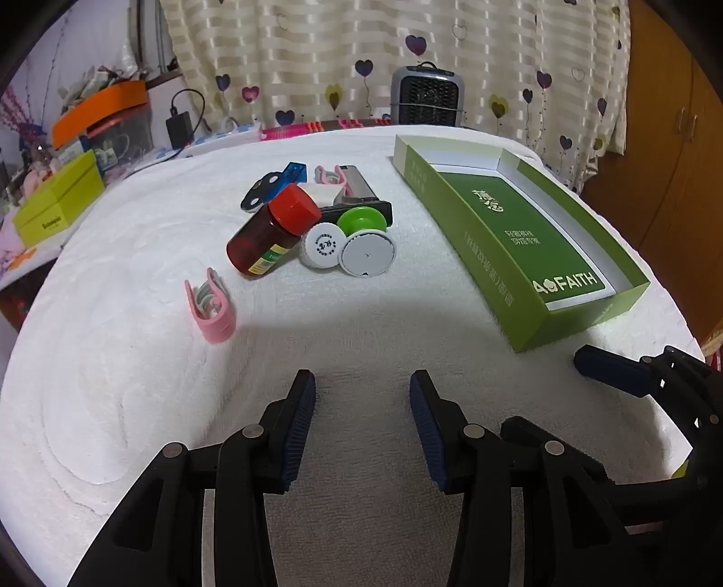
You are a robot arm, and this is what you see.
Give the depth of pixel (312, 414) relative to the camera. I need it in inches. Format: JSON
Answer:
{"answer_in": 4.4}
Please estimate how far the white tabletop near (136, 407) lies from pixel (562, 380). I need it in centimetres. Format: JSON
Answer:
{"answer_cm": 23.3}
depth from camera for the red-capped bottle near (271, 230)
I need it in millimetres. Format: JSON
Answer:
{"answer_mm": 142}
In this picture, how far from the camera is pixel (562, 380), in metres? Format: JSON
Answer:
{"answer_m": 0.120}
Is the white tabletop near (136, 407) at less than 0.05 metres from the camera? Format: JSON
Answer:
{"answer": false}
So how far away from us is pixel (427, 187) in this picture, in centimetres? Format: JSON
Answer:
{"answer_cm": 20.7}
